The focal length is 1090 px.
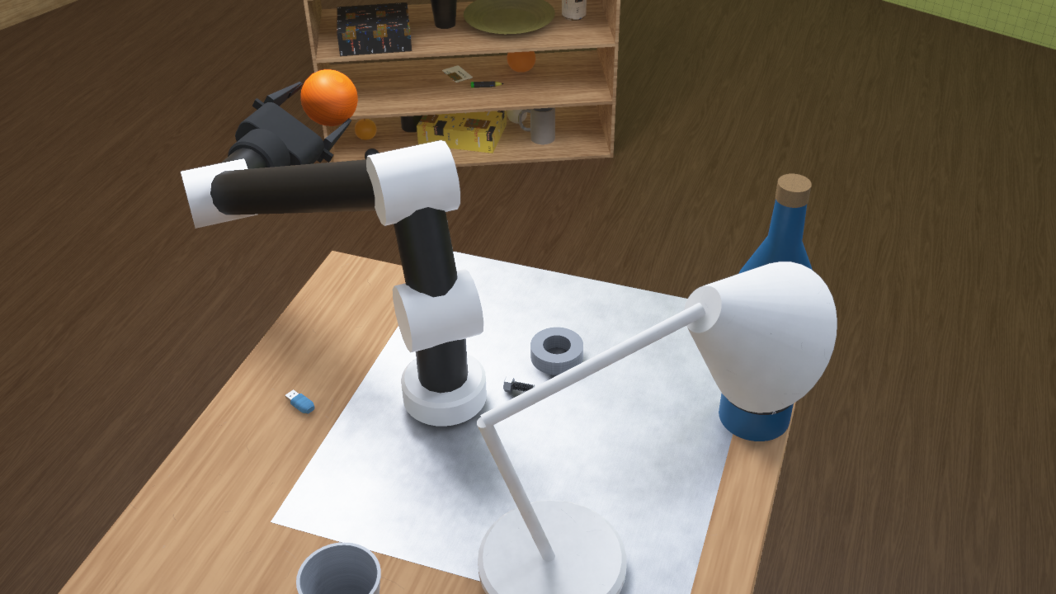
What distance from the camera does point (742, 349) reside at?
0.883m

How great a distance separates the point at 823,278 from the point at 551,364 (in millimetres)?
1588

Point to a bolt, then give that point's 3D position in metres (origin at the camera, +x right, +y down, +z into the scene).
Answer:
(516, 385), at (-0.013, 0.098, 1.201)

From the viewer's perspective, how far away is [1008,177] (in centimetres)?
297.0

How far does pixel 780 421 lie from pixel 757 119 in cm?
222.6

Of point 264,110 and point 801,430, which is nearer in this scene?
point 264,110

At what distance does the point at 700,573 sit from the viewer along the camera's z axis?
1021mm

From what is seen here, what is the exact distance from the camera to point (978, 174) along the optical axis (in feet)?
9.791

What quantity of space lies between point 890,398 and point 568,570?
1516 millimetres

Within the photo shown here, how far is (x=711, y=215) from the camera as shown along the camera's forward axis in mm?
2849

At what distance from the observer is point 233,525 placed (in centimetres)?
107.1

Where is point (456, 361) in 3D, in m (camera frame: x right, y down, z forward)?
(-0.075, 0.068, 1.140)

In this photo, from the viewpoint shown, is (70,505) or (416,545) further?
(70,505)

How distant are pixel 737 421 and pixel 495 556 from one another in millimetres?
301

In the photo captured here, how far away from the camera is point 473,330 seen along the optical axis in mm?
1111

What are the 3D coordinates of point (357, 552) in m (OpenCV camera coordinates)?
(-0.150, 0.225, 0.958)

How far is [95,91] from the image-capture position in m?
3.398

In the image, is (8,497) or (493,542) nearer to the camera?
(493,542)
